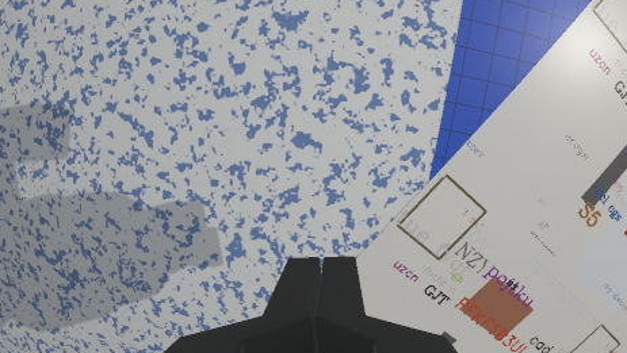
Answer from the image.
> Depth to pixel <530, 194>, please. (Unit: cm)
Estimated at 19.3 centimetres.
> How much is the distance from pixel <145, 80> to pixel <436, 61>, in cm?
About 14.2 centimetres apart.
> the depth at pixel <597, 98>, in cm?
17.6 centimetres or so.
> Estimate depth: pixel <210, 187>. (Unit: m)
About 0.211 metres from the camera.
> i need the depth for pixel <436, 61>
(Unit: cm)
It's 18.3 centimetres away.
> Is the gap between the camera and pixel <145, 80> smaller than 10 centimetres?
no
